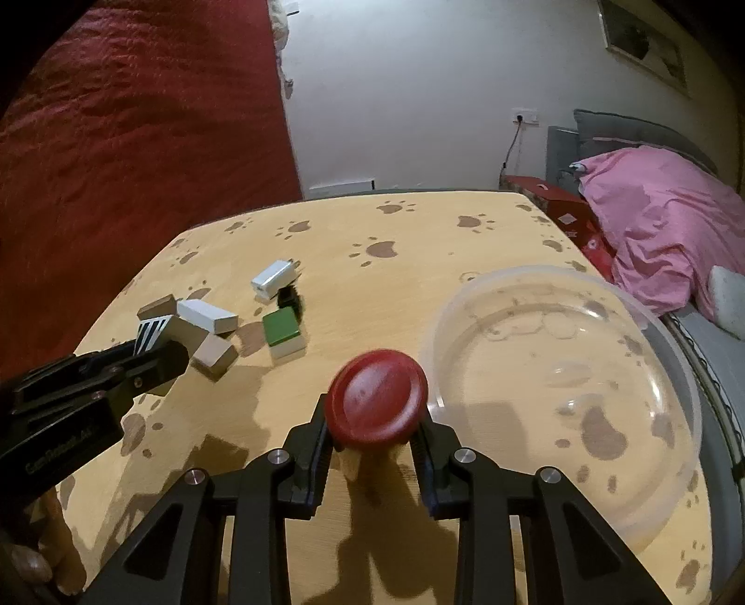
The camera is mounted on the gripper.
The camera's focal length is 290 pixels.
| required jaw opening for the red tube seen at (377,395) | 3.7 cm |
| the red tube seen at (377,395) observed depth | 10.2 cm |
